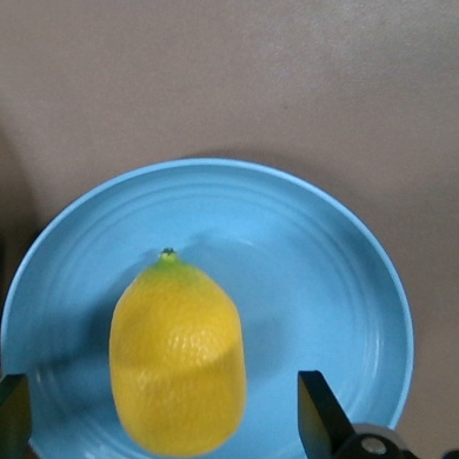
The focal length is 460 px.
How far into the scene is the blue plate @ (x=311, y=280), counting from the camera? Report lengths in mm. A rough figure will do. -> 219 millimetres
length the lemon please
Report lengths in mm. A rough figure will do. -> 85 millimetres
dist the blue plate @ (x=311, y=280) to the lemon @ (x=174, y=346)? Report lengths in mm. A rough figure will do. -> 79 millimetres
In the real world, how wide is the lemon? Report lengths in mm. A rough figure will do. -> 55 millimetres
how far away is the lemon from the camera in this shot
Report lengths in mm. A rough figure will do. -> 177 millimetres
